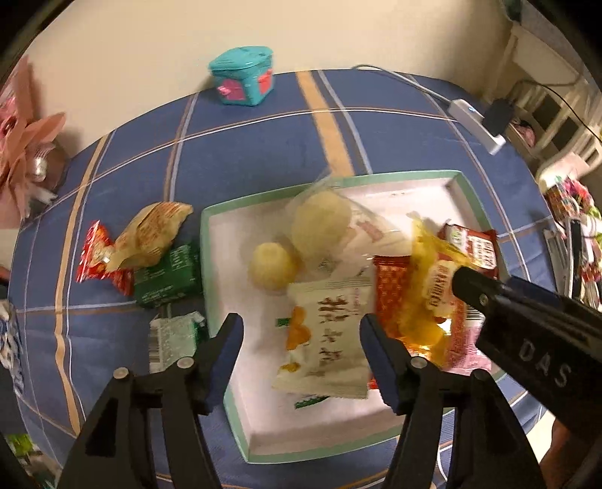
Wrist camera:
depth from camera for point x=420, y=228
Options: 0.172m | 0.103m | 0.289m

0.172m

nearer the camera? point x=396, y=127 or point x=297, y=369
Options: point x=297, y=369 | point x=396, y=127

point x=297, y=369

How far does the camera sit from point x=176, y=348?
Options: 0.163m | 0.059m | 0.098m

0.163m

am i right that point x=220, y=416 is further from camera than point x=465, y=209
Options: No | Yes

No

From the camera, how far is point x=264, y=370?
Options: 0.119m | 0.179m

0.179m

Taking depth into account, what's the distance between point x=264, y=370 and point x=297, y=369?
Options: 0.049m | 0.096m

0.049m

